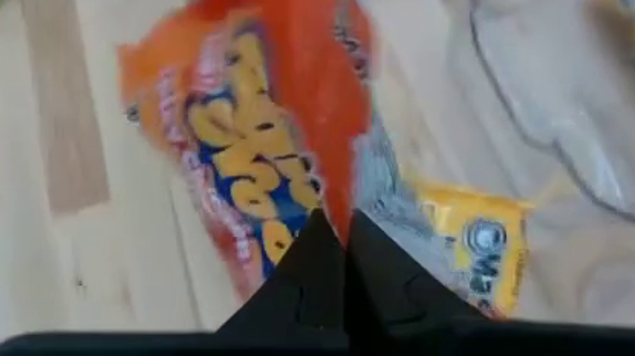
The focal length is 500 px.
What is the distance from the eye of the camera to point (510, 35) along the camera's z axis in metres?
0.336

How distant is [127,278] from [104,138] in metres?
0.103

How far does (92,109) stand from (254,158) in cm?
27.8

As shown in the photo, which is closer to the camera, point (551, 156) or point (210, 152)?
point (210, 152)

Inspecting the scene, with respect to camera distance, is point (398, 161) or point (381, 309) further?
point (398, 161)

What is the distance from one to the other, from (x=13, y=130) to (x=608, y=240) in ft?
1.345

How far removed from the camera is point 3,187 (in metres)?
0.347

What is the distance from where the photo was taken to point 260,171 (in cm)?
12.7

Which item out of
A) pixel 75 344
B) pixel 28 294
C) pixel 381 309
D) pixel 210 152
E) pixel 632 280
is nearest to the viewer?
pixel 75 344

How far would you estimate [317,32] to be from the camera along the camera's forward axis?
0.326ft

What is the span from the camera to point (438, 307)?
0.067 meters

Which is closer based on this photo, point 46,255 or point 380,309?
point 380,309

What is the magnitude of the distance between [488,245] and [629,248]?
9.3 centimetres

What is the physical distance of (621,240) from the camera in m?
0.300

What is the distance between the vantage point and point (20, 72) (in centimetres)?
36.8

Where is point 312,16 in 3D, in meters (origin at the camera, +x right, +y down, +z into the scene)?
(-0.001, -0.033, 0.099)

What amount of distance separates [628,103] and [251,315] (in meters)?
0.329

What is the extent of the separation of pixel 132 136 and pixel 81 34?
0.102m

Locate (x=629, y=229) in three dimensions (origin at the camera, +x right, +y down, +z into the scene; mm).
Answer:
(179, 29, 301)

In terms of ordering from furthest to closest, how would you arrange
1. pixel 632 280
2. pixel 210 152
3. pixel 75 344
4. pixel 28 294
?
pixel 28 294 > pixel 632 280 > pixel 210 152 > pixel 75 344

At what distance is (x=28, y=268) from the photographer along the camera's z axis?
331 mm

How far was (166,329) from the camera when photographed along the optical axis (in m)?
0.314

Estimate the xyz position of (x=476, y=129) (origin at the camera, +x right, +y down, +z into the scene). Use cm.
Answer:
(10.1, -3.2, 32.4)
